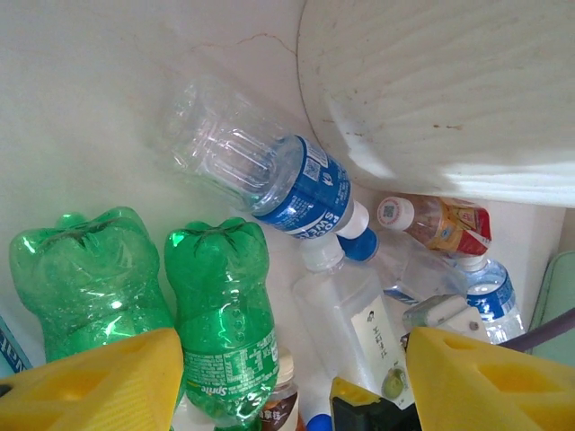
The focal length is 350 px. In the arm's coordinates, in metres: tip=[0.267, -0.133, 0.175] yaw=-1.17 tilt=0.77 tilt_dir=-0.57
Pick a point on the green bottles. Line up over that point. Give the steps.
Green bottles: pixel (220, 333)
Where the gripper would land: (157, 275)
Gap right in the image ≈ 0.031 m
Gap up in the image ≈ -0.036 m
Image right, in the arm's axes = (cos(yaw), sin(yaw)) = (cos(-1.17), sin(-1.17)) = (0.390, -0.921)
Image up, in the arm's axes = (-sin(yaw), cos(yaw)) = (0.921, 0.390)
Move = gap right · image right + gap up · image up = 0.031 · (0.390, -0.921) + (-0.036) · (0.921, 0.390) = (-0.021, -0.043) m
New position = tip + move = (0.267, -0.133) + (-0.021, -0.043) = (0.246, -0.176) m
Distance to move = √((-0.021)² + (-0.043)²) = 0.048 m
Already lined up (within 0.02 m)? 0.048 ≥ 0.02, so no
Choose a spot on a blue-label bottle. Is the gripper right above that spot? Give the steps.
Blue-label bottle: pixel (270, 175)
Where the gripper would land: (157, 275)
Gap right in the image ≈ 0.070 m
Gap up in the image ≈ 0.053 m
Image right, in the arm's axes = (cos(yaw), sin(yaw)) = (cos(-1.17), sin(-1.17)) = (0.390, -0.921)
Image up, in the arm's axes = (-sin(yaw), cos(yaw)) = (0.921, 0.390)
Move = gap right · image right + gap up · image up = 0.070 · (0.390, -0.921) + 0.053 · (0.921, 0.390) = (0.076, -0.044) m
New position = tip + move = (0.267, -0.133) + (0.076, -0.044) = (0.343, -0.177) m
Distance to move = √(0.076² + (-0.044)²) = 0.088 m
Lined up (within 0.02 m)? 0.088 ≥ 0.02, so no
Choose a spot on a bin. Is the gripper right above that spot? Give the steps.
Bin: pixel (449, 90)
Where the gripper would land: (157, 275)
Gap right in the image ≈ 0.130 m
Gap up in the image ≈ 0.096 m
Image right, in the arm's axes = (cos(yaw), sin(yaw)) = (cos(-1.17), sin(-1.17)) = (0.390, -0.921)
Image up, in the arm's axes = (-sin(yaw), cos(yaw)) = (0.921, 0.390)
Move = gap right · image right + gap up · image up = 0.130 · (0.390, -0.921) + 0.096 · (0.921, 0.390) = (0.139, -0.082) m
New position = tip + move = (0.267, -0.133) + (0.139, -0.082) = (0.406, -0.215) m
Distance to move = √(0.139² + (-0.082)²) = 0.161 m
Lined up (within 0.02 m)? 0.161 ≥ 0.02, so no
